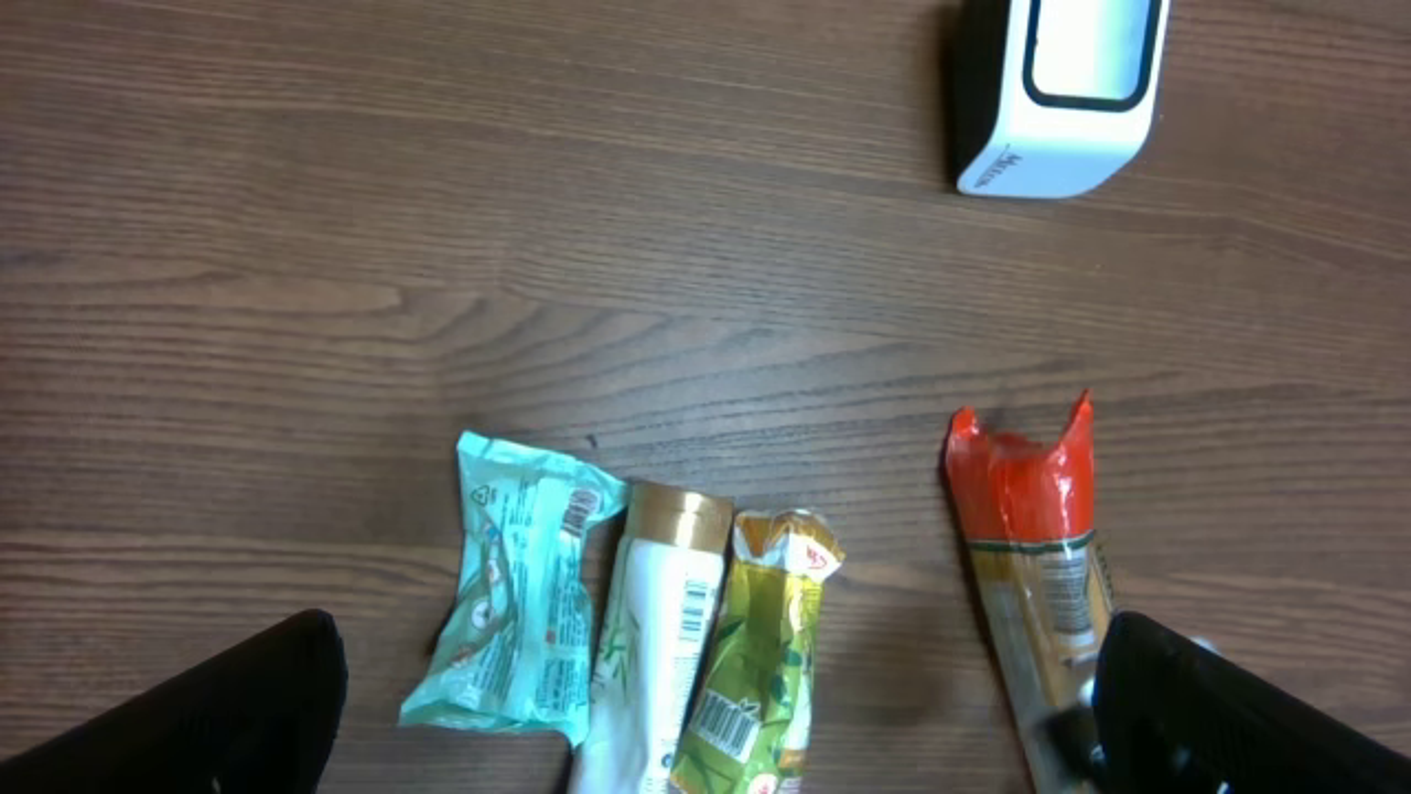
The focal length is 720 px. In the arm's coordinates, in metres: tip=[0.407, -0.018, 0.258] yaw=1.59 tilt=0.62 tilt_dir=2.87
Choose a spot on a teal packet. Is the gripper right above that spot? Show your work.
Teal packet: pixel (508, 676)
Where the gripper would land: (595, 538)
Gap right in the image ~ -0.025 m
Gap up in the image ~ 0.001 m
Image right, in the arm's axes = (cos(yaw), sin(yaw)) = (cos(1.59), sin(1.59)) = (-0.019, 1.000)
Image up, in the arm's axes = (-sin(yaw), cos(yaw)) = (-1.000, -0.019)
Move = gap right * image right + gap up * image up = -0.025 * (-0.019, 1.000) + 0.001 * (-1.000, -0.019) = (-0.001, -0.025) m
New position = tip + move = (0.407, -0.018) + (-0.001, -0.025) = (0.406, -0.043) m
Length of the move = sqrt((-0.001)**2 + (-0.025)**2) = 0.025 m
Lined up (within 0.02 m)? 0.025 >= 0.02, so no
